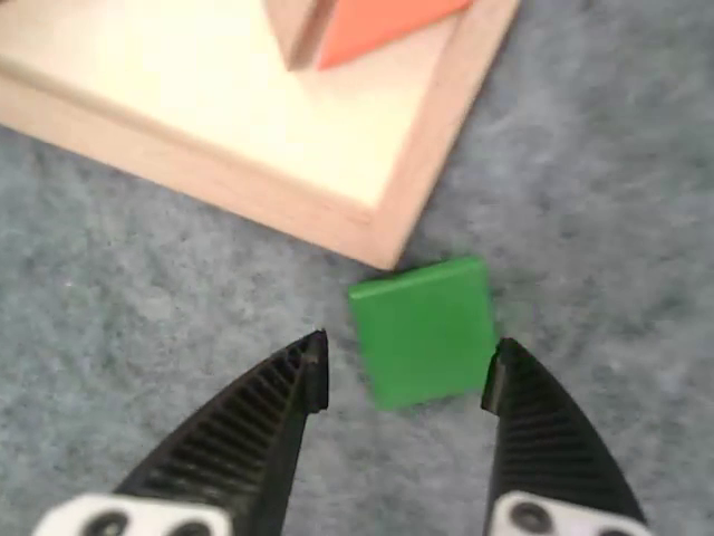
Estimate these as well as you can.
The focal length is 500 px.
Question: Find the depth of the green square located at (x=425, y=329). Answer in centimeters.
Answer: 12.8

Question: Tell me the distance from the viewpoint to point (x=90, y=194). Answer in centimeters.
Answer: 12.4

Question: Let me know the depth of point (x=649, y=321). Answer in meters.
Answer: 0.142

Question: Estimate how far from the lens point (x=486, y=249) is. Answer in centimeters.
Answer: 13.4

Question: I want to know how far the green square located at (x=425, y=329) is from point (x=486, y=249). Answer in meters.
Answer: 0.028

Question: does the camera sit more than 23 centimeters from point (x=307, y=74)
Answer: No.

